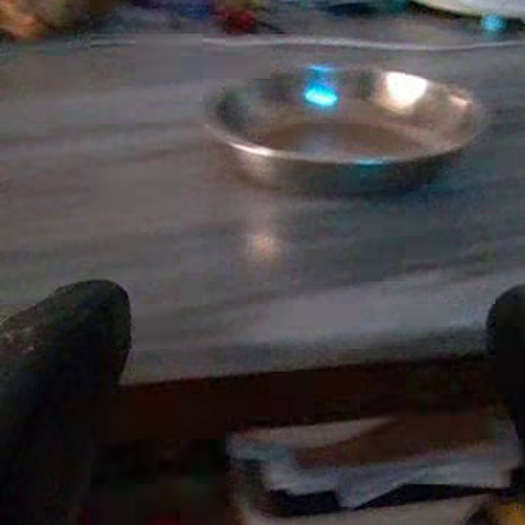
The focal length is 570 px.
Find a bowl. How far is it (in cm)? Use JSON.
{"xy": [342, 120], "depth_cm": 32.1}
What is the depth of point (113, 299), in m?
0.095
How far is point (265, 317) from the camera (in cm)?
19.6
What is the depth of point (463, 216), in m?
0.253
